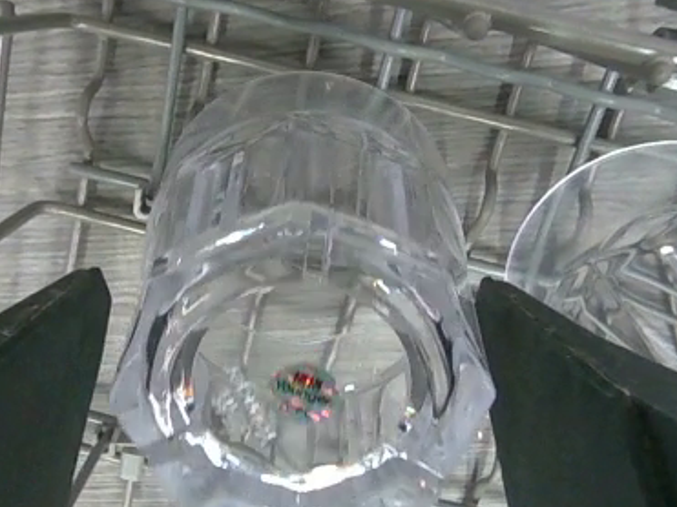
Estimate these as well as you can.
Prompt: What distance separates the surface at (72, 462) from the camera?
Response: 130 mm from the camera.

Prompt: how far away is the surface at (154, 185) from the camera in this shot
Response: Close to 213 mm.

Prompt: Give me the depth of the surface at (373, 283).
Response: Around 118 mm.

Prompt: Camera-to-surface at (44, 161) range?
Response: I'd estimate 215 mm.

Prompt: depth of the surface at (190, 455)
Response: 130 mm, roughly.

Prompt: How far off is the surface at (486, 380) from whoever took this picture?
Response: Approximately 129 mm.

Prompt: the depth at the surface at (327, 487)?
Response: Around 133 mm.

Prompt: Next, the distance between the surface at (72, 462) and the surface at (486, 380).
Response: About 76 mm.

